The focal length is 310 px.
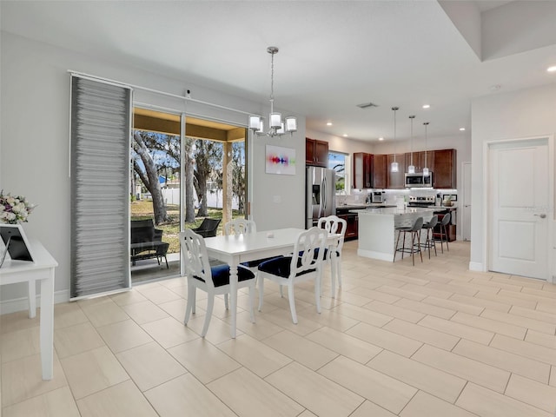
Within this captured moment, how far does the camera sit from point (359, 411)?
5.58 feet

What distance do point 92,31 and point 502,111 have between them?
5.36 meters

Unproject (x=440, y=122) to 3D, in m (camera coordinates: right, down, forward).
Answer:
(3.50, -1.86, 6.56)

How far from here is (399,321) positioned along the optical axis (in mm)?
2891

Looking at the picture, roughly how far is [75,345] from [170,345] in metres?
0.76

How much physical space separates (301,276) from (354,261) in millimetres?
2781

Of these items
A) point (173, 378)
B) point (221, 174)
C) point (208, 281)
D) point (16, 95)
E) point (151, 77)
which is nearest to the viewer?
point (173, 378)

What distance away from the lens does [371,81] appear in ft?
13.6

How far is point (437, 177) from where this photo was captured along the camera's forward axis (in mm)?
8008

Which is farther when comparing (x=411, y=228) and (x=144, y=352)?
(x=411, y=228)

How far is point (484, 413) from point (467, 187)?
291 inches

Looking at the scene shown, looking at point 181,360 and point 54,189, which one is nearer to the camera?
point 181,360

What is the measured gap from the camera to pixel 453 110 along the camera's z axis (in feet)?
18.5

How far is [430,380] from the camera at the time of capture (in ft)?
6.53

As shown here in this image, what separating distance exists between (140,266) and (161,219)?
2.31 ft

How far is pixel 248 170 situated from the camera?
5.13m

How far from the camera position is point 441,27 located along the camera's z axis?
281 centimetres

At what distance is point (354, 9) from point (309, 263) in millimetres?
2276

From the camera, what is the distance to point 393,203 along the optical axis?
924 centimetres

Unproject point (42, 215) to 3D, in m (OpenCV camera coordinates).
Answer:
(-2.49, 0.08, 3.22)

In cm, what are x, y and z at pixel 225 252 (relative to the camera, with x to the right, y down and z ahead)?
(-44, 37, 256)

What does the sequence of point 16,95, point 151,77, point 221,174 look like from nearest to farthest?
1. point 16,95
2. point 151,77
3. point 221,174

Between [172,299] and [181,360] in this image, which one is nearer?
[181,360]
